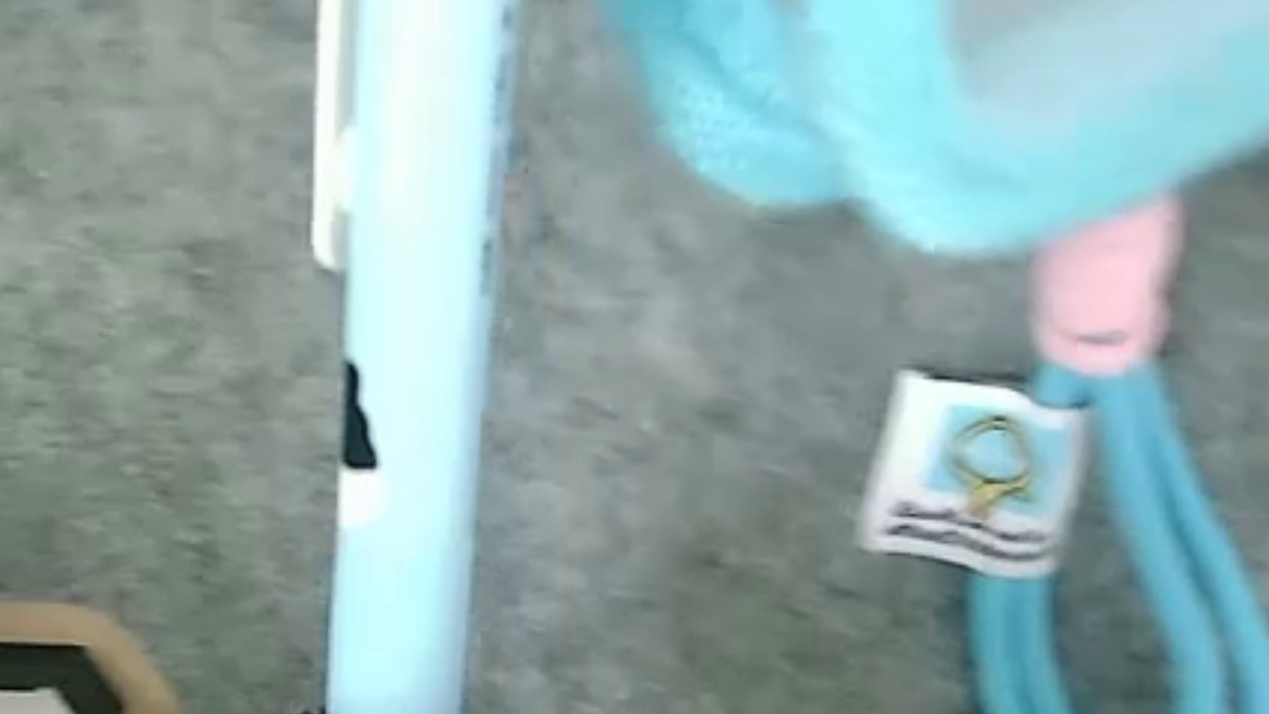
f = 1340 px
Q1. What's the grasp width for the paper tag (m)? Reply in plain English.
A1. Best guess: 0.032m.

Q2. Find the depth of the blue strap. I need it in m. Reply in plain English.
A2. Approximately 0.213m.

Q3. Which is at less depth: the paper tag or the pale blue pen? Reply in plain English.
A3. The pale blue pen, it seems.

